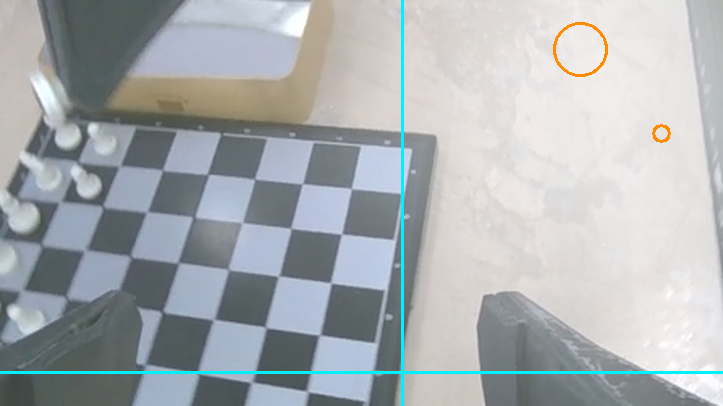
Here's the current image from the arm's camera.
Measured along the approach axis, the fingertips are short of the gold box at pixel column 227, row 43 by 35.8 cm.
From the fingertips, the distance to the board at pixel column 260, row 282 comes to 26.5 cm.
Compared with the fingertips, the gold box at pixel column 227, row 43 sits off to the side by 8.7 cm to the left.
